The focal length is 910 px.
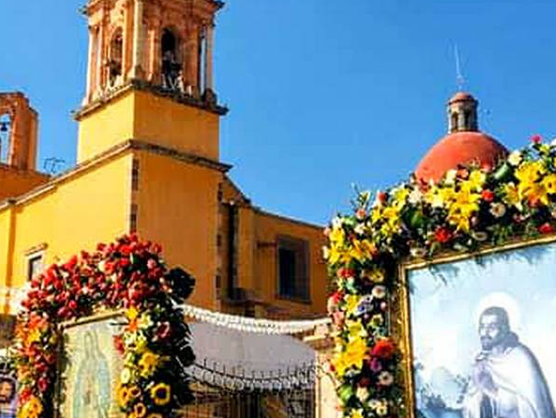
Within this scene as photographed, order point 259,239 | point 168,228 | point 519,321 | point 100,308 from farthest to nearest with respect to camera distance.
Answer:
point 259,239 > point 168,228 > point 100,308 > point 519,321

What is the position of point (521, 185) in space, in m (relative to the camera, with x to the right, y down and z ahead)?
(1.89, -0.18, 7.11)

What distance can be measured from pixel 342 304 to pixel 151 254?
2885mm

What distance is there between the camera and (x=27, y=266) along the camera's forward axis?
1206 inches

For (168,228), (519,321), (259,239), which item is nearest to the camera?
(519,321)

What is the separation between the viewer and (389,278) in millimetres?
7848

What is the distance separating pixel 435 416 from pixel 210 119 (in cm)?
2173

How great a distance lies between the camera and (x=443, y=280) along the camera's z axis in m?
7.56

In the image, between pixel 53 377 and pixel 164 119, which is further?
pixel 164 119

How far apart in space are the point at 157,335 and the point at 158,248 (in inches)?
54.2

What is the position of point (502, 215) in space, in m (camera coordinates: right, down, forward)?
(1.77, 0.05, 7.23)

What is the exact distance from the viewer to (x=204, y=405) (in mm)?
23544

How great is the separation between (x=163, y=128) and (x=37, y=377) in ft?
56.1

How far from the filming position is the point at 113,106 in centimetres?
2745

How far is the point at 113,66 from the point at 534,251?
23448mm

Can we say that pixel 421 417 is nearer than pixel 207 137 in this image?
Yes

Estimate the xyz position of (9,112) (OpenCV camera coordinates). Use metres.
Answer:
(-10.14, -3.65, 34.23)

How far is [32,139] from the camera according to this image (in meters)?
35.2

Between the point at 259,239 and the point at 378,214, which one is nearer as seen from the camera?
the point at 378,214

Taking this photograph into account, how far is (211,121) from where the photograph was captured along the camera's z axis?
28369 millimetres

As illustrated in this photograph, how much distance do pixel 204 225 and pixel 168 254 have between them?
1.70 metres

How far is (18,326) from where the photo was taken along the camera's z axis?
1165cm

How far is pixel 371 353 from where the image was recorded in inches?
300
